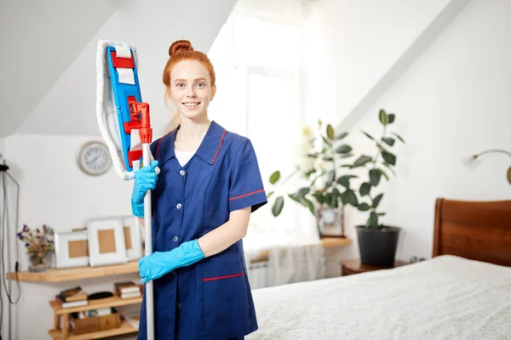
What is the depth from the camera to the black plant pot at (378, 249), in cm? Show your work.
Edge pixels: (356, 229), (400, 229)
Actual size across the line of sight ≈ 28.6 cm
Size in pixels = 400 − 356 = 44 px
Focal length ≈ 440 px
Distance from the camera = focal length × actual size ÷ size in pixels = 440 × 28.6 ÷ 44 = 286.0 cm
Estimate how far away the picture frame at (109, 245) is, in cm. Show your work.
Edge pixels: (107, 218), (107, 265)
Actual size across the line of sight ≈ 28.3 cm
Size in pixels = 265 − 218 = 47 px
Distance from the camera = focal length × actual size ÷ size in pixels = 440 × 28.3 ÷ 47 = 264.9 cm
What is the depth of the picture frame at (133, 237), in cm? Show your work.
Edge pixels: (131, 215), (136, 260)
Actual size across the line of sight ≈ 28.6 cm
Size in pixels = √((136 − 131)² + (260 − 215)²) = 45 px
Distance from the camera = focal length × actual size ÷ size in pixels = 440 × 28.6 ÷ 45 = 279.6 cm
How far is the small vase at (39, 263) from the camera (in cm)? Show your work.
Edge pixels: (28, 262), (51, 262)
Actual size across the line of sight ≈ 12.9 cm
Size in pixels = 51 − 28 = 23 px
Distance from the camera = focal length × actual size ÷ size in pixels = 440 × 12.9 ÷ 23 = 246.8 cm
